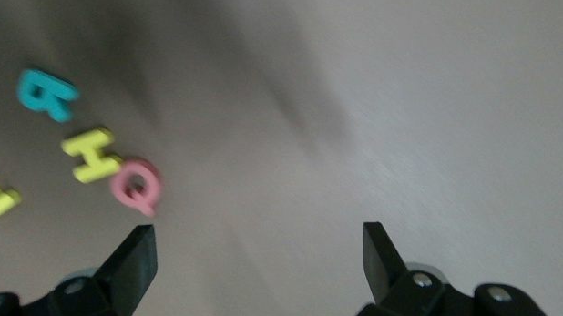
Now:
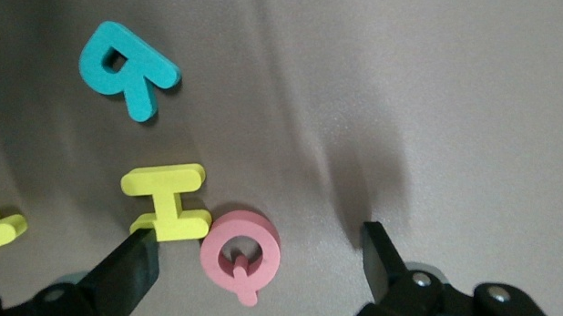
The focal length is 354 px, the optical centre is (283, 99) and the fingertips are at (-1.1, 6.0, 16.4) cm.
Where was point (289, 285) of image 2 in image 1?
[178, 203]
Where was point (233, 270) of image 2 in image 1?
[132, 193]
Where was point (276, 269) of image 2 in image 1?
[158, 192]
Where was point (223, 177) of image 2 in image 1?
[123, 137]
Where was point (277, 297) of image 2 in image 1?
[169, 210]
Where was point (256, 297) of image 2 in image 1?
[153, 210]
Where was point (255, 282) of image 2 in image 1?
[148, 201]
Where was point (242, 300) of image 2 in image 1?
[145, 213]
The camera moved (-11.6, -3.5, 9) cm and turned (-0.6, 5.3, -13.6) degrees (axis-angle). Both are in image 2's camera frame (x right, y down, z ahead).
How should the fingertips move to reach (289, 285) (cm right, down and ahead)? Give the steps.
Match in image 1: (178, 203)
Lens distortion: small
With the camera's turn undone = (178, 203) rotated by (0.6, -5.3, 13.6) degrees = (120, 170)
Shift in x = 120 - 289 = -169 px
Pixels from centre = 120 - 283 = -163 px
Depth = (focal length * move right - pixels from centre * move ahead) / shift = (354 * (-11.6) - (-163) * 9) / (-169) = (-4106.4 - (-1467)) / (-169) = -2639.4 / (-169) = 15.6 cm
Right of the camera = (x - centre x) * depth / focal length = (289 - 283) * 15.6 / 354 = 0.3 cm
Down from the camera = (y - centre y) * depth / focal length = (285 - 99) * 15.6 / 354 = 8.2 cm
From the fingertips = (right, down, depth) - fingertips = (0.3, 8.2, 15.6) - (-1.1, 6.0, 16.4) = (1.4, 2.2, -0.8) cm
Between the fingers? no
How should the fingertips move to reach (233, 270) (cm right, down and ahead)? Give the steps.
Match in image 1: (132, 193)
Lens distortion: small
With the camera's turn undone = (132, 193) rotated by (0.6, -5.3, 13.6) degrees = (74, 150)
Shift in x = 74 - 233 = -159 px
Pixels from centre = 74 - 283 = -209 px
Depth = (focal length * move right - pixels from centre * move ahead) / shift = (354 * (-11.6) - (-209) * 9) / (-159) = (-4106.4 - (-1881)) / (-159) = -2225.4 / (-159) = 14.0 cm
Right of the camera = (x - centre x) * depth / focal length = (233 - 283) * 14.0 / 354 = -2.0 cm
Down from the camera = (y - centre y) * depth / focal length = (270 - 99) * 14.0 / 354 = 6.8 cm
From the fingertips = (right, down, depth) - fingertips = (-2.0, 6.8, 14.0) - (-1.1, 6.0, 16.4) = (-0.9, 0.8, -2.4) cm
Between the fingers? yes
